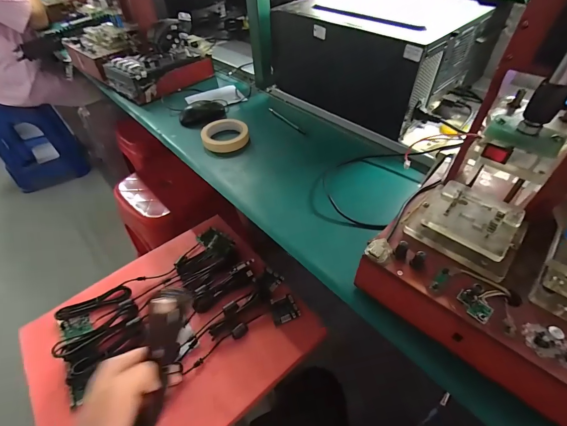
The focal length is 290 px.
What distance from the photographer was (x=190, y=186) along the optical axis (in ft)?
3.05

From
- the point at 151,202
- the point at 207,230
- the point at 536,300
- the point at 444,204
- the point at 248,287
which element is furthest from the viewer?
the point at 151,202

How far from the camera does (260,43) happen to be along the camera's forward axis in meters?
0.72

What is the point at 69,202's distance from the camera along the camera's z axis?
59.06 inches

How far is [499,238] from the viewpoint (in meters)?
0.33

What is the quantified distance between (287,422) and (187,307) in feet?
1.13

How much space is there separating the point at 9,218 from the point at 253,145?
51.22 inches

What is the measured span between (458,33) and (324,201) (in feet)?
1.23

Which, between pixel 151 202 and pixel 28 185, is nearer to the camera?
pixel 151 202

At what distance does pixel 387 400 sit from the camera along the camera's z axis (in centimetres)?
63.6

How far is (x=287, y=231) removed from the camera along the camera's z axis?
482 millimetres

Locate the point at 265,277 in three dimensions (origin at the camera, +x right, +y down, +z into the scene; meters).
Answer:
(-0.043, 0.149, 0.683)

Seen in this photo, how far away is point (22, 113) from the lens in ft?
4.66

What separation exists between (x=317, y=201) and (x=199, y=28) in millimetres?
944

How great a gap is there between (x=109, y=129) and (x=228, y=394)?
1245 millimetres

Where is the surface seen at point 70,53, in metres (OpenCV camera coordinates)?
(-0.666, -0.497, 0.923)

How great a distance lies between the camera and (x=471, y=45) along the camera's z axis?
0.58 meters

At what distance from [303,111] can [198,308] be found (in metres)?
0.51

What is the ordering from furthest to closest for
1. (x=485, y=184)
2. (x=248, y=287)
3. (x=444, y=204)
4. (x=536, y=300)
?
(x=248, y=287) > (x=485, y=184) > (x=444, y=204) > (x=536, y=300)

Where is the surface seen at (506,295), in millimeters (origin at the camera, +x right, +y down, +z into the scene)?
(234, 86, 309)

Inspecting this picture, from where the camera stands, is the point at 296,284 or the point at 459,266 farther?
the point at 296,284

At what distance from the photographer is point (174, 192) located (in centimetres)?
92.5

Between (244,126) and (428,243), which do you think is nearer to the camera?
(428,243)
